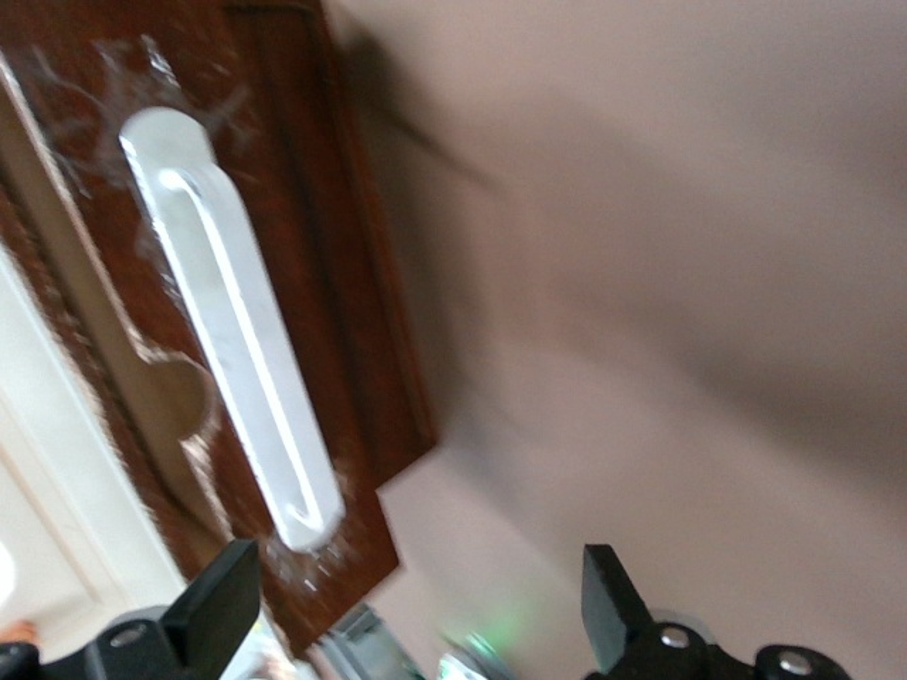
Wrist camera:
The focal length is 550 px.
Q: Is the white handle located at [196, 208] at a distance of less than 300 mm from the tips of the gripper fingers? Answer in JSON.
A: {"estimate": true}
